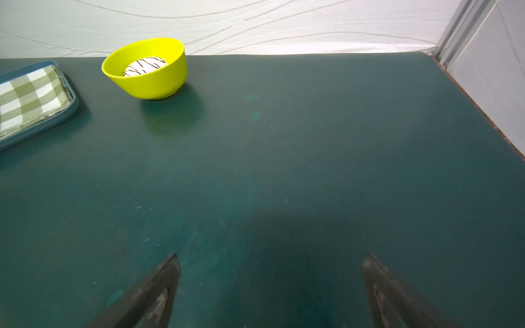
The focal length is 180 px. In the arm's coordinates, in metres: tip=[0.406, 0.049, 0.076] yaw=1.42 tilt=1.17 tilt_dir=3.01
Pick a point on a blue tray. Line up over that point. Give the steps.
Blue tray: at (63, 115)
Going straight down, the gripper lands at: (271, 286)
Error right in the picture: about -0.306 m
Error up in the picture: about 0.197 m
Picture right, in the arm's axes = (cos(yaw), sin(yaw)) = (cos(1.42), sin(1.42)) = (0.150, 0.989)
Picture up, in the arm's axes = (-sin(yaw), cos(yaw)) = (-0.989, 0.150)
Move = error right * picture right + error up * picture up = -0.306 * (0.150, 0.989) + 0.197 * (-0.989, 0.150) = (-0.241, -0.273) m
Target = tip + move = (0.406, 0.049) + (-0.241, -0.273) = (0.165, -0.224) m
Length of the move = sqrt((-0.241)^2 + (-0.273)^2) = 0.364 m
Lined up to begin with (within 0.02 m)? 0.364 >= 0.02, so no
